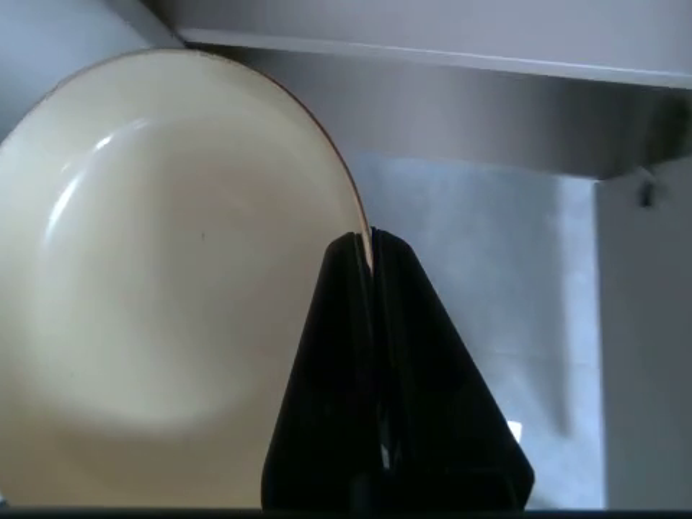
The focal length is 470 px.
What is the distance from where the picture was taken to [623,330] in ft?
1.703

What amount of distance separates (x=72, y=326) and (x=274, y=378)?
82 mm

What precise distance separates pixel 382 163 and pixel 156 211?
541 millimetres

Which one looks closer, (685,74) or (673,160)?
(685,74)

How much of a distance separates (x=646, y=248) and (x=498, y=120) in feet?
0.699

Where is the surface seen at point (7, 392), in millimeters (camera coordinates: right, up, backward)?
(-120, -47, -161)

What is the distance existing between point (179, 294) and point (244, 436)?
0.057 meters

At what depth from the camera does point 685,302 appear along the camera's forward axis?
1.351 ft

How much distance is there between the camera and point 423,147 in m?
0.572

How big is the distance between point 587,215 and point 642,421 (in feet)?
0.965

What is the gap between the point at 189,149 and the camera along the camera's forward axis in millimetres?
168

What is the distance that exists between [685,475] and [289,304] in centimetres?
44.4

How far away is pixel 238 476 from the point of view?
158mm

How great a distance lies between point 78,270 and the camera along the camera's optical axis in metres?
0.178

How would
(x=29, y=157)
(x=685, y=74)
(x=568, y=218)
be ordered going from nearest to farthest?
(x=29, y=157), (x=685, y=74), (x=568, y=218)

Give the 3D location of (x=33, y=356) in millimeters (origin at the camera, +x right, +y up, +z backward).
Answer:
(-116, -36, -169)

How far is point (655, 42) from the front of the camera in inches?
11.73

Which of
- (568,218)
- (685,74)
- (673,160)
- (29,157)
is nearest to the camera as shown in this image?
(29,157)

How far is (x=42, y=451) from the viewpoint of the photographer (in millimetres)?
159

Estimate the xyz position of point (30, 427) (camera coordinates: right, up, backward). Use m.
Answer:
(-0.111, -0.059, -0.161)

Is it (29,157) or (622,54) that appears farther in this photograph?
(622,54)

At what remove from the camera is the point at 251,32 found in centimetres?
32.9
